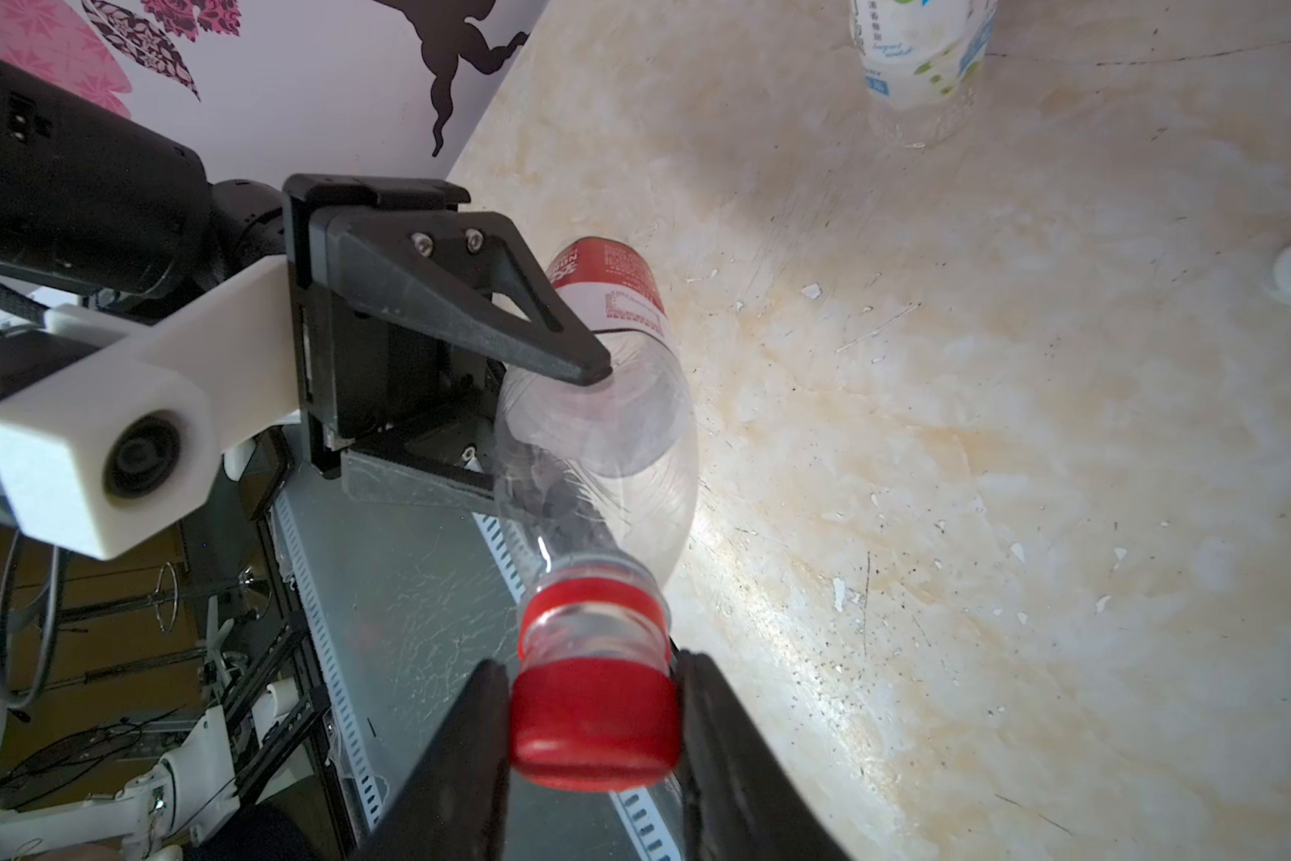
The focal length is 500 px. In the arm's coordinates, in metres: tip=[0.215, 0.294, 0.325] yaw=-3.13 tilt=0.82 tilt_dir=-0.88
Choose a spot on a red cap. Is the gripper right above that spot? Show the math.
Red cap: at (595, 733)
Where the gripper would land: (595, 683)
Gap right in the image ≈ 0.010 m
Gap up in the image ≈ 0.000 m
Image right, in the arm's axes = (cos(yaw), sin(yaw)) = (cos(-3.13), sin(-3.13)) = (-1.000, -0.012)
Image up, in the arm's axes = (-sin(yaw), cos(yaw)) = (0.012, -1.000)
Move = gap right * image right + gap up * image up = 0.010 * (-1.000, -0.012) + 0.000 * (0.012, -1.000) = (-0.010, 0.000) m
New position = tip + move = (0.215, 0.294) + (-0.010, 0.000) = (0.205, 0.294) m
Distance to move = sqrt((-0.010)^2 + 0.000^2) = 0.010 m
Lined up (within 0.02 m)? 0.010 < 0.02, so yes
